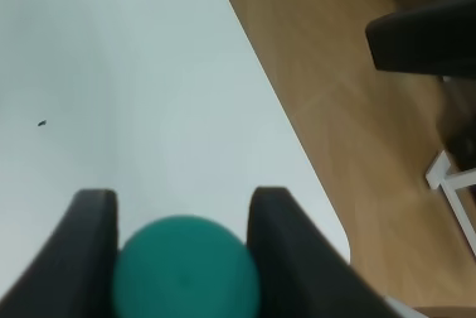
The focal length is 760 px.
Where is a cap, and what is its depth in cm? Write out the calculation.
Pixel: (185, 290)
Edges: (113, 285), (258, 285)
Size in the image = 258 - 113 = 145 px
Physical size ≈ 1.9 cm
Depth = focal length * physical size / size in the image = 760 * 1.9 / 145 = 10.0 cm
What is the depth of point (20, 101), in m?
0.466
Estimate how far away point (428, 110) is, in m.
3.208
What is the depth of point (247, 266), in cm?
10.4
